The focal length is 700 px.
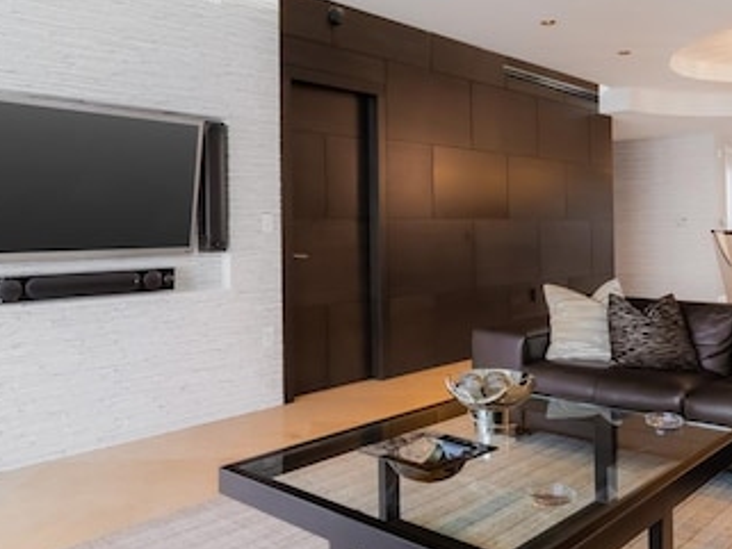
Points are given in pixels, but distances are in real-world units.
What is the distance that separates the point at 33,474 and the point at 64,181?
4.88 feet

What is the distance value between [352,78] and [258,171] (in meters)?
1.13

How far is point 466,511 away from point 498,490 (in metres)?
0.19

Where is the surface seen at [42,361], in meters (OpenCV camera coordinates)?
(-1.69, 0.45, 3.64)

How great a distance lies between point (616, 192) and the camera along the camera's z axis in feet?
34.0

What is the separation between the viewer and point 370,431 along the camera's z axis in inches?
103

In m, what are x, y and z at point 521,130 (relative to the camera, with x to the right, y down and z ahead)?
(1.50, -1.40, 6.78)

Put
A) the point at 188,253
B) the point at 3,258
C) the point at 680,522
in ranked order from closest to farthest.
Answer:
the point at 680,522 < the point at 3,258 < the point at 188,253

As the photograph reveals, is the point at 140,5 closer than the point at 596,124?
Yes

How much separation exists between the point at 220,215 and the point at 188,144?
481 millimetres

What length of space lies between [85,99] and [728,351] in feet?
12.3

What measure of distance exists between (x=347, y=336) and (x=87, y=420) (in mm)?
2120

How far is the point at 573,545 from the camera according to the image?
1.65m

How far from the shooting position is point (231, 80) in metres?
4.43

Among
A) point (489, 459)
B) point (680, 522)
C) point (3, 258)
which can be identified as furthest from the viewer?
point (3, 258)

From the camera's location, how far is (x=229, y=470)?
2.11 m

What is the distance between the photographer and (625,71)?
283 inches

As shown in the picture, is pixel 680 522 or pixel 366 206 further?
pixel 366 206

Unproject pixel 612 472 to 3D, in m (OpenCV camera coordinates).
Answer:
(0.75, 0.60, 2.18)

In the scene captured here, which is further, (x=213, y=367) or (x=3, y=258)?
(x=213, y=367)

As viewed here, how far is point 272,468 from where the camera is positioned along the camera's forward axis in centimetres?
219

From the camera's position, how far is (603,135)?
800cm

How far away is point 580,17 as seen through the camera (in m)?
5.38
